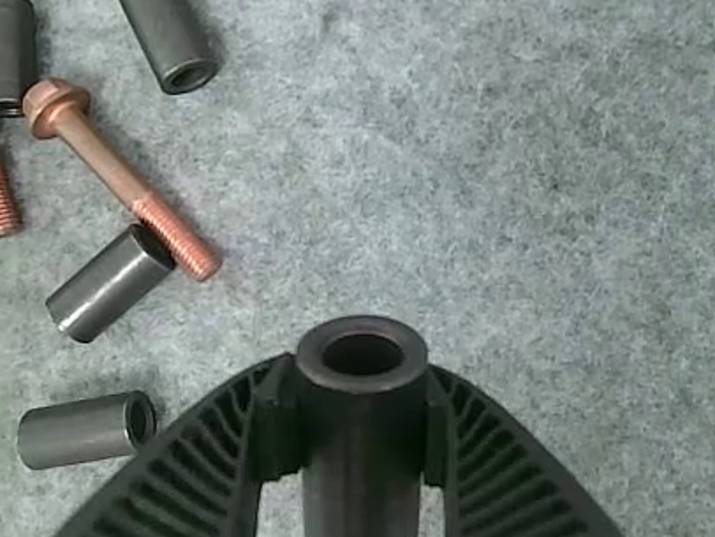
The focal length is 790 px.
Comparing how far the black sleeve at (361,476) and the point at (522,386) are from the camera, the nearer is the black sleeve at (361,476).
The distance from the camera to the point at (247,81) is 0.241 m.
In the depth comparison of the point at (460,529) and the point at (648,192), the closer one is the point at (460,529).
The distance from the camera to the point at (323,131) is 0.236 m.
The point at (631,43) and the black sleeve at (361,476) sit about 0.155 m from each other.
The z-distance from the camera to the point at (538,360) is 0.220 m.
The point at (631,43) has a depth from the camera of 0.218 m.
